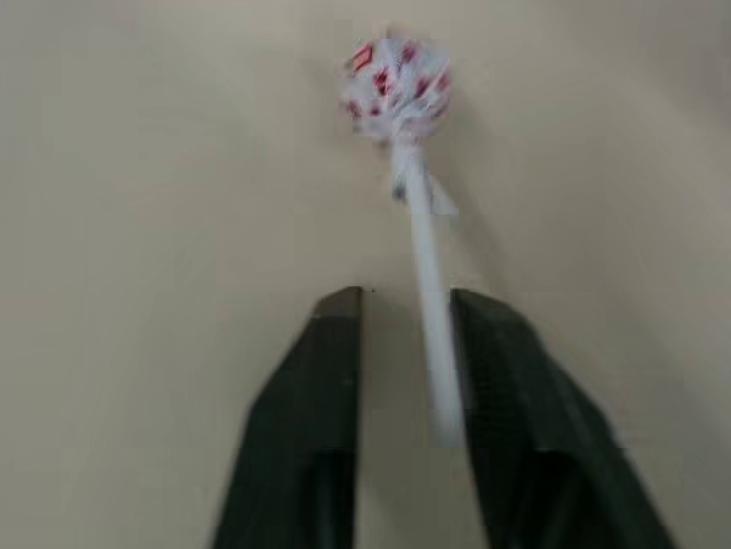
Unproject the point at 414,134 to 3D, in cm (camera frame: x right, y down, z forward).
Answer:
(1.0, -3.0, 10.4)

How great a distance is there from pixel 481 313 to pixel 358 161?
0.056 metres

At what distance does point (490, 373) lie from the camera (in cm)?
7.2

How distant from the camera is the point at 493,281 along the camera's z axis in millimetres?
113

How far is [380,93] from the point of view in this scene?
0.105m

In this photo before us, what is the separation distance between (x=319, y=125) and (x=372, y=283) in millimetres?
42

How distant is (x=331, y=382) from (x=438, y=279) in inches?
1.34

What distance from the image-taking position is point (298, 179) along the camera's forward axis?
11.5 centimetres

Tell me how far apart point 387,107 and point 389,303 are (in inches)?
1.68

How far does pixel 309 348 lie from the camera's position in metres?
0.074

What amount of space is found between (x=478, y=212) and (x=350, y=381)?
6.5cm

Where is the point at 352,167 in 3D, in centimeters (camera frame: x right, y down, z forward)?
(-0.3, -2.6, 11.8)

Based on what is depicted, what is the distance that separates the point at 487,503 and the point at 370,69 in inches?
3.41

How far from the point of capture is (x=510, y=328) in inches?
2.97

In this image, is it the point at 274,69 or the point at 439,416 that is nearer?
the point at 439,416

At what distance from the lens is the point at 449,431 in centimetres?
8.0

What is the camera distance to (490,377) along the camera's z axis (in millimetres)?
72

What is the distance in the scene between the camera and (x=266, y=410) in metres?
0.067

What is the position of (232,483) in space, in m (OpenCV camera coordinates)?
(-0.017, 0.027, 0.061)
